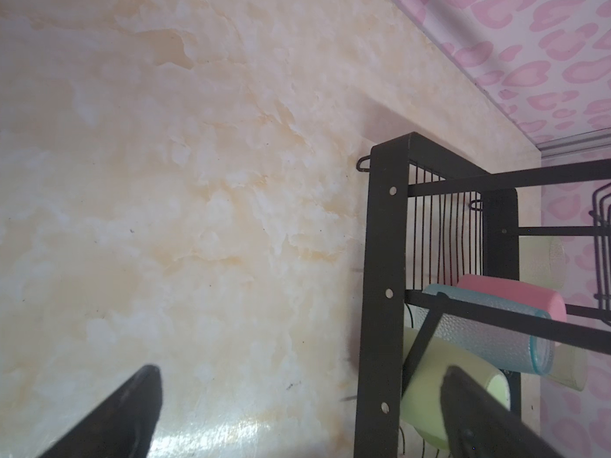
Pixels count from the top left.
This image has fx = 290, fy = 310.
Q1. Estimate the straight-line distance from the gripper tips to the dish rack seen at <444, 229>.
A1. 419 mm.

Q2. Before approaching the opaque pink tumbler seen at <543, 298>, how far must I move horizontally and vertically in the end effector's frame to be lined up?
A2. Right: 289 mm, down: 145 mm.

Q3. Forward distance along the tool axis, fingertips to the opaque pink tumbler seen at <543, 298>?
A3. 199 mm.

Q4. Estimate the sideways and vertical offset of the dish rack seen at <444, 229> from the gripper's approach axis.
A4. Right: 229 mm, down: 129 mm.

